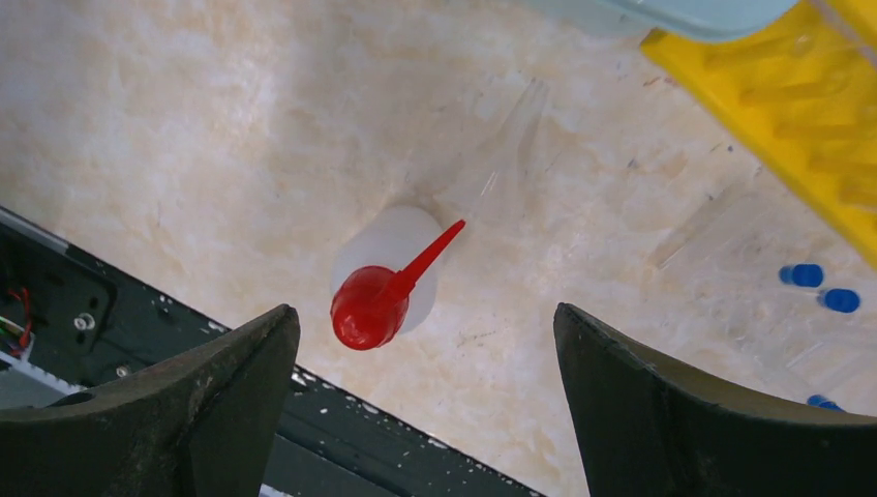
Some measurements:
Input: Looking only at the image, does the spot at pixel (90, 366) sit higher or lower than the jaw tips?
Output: Lower
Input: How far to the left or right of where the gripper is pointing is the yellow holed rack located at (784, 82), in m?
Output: Right by 0.219 m
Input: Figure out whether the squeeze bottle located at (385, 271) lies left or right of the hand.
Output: Left
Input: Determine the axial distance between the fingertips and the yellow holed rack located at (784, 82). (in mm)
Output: 176 mm
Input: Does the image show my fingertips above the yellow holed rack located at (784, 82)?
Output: No
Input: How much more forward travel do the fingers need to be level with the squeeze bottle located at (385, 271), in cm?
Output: 4.6 cm
